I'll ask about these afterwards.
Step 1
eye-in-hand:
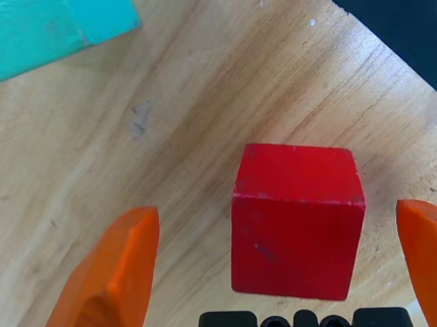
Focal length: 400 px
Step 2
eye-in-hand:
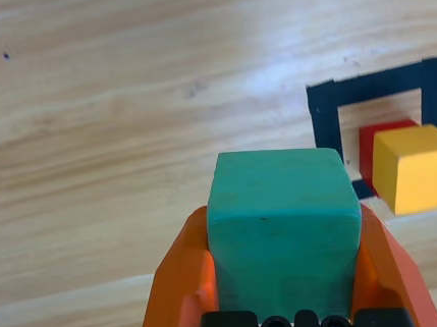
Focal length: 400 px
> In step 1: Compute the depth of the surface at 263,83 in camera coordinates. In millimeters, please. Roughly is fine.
144
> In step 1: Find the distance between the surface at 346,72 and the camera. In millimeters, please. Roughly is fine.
137
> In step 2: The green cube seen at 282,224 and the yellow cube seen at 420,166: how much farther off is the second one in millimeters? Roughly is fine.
116
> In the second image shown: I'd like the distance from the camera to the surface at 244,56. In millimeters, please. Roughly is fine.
275
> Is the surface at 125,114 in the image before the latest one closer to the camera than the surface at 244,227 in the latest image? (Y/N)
N
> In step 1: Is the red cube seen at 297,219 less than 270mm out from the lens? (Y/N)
Y
